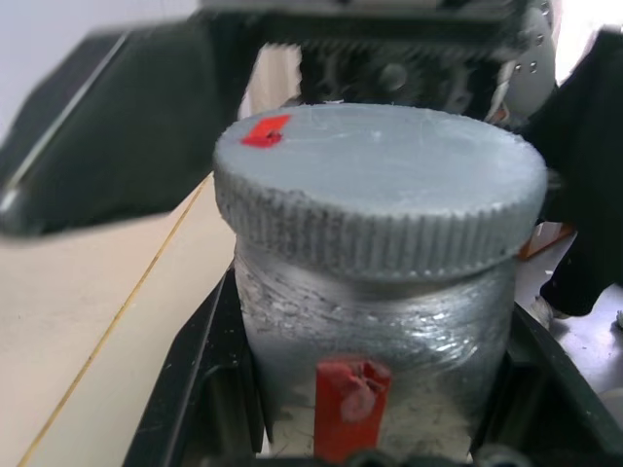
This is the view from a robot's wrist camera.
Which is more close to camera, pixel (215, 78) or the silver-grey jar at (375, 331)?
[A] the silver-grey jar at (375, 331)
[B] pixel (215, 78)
A
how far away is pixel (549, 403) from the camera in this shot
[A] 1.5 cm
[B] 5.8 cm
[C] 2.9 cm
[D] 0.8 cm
B
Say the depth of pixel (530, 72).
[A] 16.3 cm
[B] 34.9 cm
A
